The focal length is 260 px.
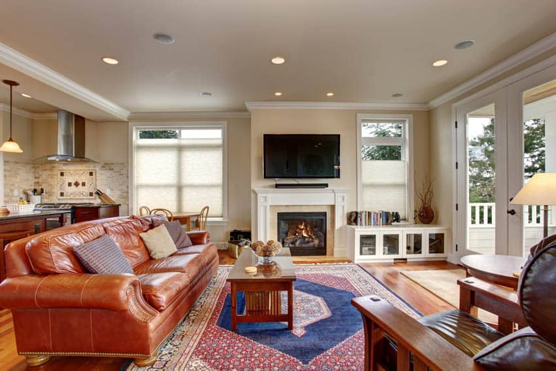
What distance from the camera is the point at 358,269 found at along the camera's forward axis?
3805 millimetres

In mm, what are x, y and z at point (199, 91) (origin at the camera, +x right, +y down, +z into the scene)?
(-1200, -1446, 4047)

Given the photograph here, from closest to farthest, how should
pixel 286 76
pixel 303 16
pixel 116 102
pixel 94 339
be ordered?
1. pixel 94 339
2. pixel 303 16
3. pixel 286 76
4. pixel 116 102

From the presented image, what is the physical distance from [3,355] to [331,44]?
3755mm

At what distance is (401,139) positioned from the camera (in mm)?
4855

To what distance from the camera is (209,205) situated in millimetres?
5340

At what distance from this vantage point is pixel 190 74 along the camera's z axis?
135 inches

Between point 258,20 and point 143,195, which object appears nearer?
point 258,20

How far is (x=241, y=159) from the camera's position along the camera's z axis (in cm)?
526

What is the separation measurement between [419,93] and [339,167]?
5.57 feet

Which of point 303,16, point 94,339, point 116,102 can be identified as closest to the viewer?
point 94,339

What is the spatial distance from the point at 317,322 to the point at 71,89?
439 cm

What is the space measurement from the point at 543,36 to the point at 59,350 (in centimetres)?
491

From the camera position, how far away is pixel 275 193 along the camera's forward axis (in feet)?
14.9

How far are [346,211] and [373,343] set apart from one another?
3530mm

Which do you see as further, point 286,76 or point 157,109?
point 157,109

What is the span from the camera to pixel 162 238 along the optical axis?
2939mm

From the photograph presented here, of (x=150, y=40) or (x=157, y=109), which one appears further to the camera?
(x=157, y=109)

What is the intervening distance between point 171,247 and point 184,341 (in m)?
1.19

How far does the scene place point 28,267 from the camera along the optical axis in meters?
1.77

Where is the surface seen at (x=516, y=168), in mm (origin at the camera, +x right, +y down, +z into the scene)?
(2793, -199, 3088)

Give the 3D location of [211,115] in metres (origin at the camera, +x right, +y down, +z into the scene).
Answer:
(-1.31, -1.38, 5.21)

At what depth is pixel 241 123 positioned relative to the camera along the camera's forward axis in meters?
5.26
